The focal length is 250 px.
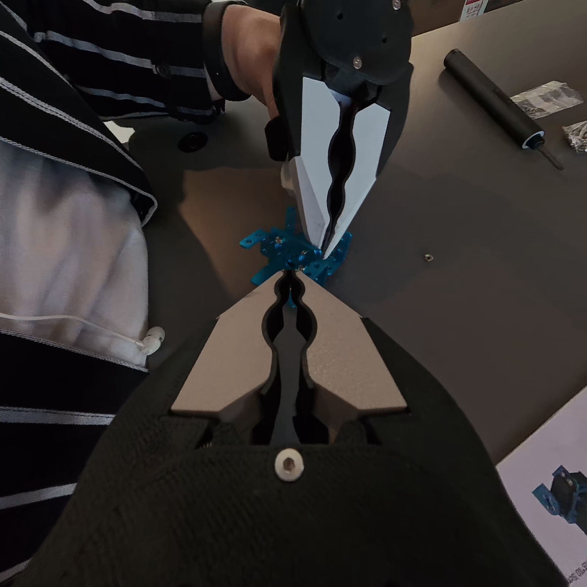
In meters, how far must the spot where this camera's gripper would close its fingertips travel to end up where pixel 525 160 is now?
0.241

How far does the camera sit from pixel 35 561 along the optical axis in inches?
1.65

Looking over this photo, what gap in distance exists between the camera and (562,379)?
14.7 cm

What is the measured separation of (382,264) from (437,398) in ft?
0.458

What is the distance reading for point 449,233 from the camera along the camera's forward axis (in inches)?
7.78

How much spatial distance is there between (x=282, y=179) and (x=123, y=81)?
18.0 centimetres

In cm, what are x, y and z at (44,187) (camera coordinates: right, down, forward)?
(-14.8, -6.3, 14.6)

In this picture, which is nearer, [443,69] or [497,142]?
[497,142]

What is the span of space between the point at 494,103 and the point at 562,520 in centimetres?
32.3

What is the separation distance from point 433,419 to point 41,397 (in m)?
0.163

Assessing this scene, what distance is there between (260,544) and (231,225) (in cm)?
21.9

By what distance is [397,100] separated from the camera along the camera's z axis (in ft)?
0.522

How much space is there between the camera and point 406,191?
0.220m

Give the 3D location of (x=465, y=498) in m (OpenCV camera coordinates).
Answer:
(0.032, 0.038, 0.045)

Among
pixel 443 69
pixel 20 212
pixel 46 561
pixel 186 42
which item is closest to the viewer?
pixel 46 561

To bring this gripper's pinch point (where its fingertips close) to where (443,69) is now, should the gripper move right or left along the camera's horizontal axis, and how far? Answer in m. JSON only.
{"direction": "right", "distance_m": 0.176}

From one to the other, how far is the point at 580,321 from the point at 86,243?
0.322 m

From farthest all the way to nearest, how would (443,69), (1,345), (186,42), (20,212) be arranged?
(443,69), (186,42), (20,212), (1,345)

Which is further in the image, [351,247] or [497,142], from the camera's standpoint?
[497,142]

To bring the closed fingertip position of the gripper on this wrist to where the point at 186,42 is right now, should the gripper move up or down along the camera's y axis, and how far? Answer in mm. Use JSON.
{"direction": "up", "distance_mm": 191}

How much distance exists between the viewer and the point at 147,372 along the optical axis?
17.5 centimetres

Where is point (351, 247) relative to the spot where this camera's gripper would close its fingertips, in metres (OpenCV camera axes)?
(0.049, -0.025, 0.049)

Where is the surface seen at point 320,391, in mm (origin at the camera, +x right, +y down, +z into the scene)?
(8, 27, 69)

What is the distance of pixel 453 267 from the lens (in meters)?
0.185

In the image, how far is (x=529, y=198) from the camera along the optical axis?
7.95 inches

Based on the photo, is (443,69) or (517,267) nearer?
(517,267)

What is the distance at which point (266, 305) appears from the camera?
103 mm
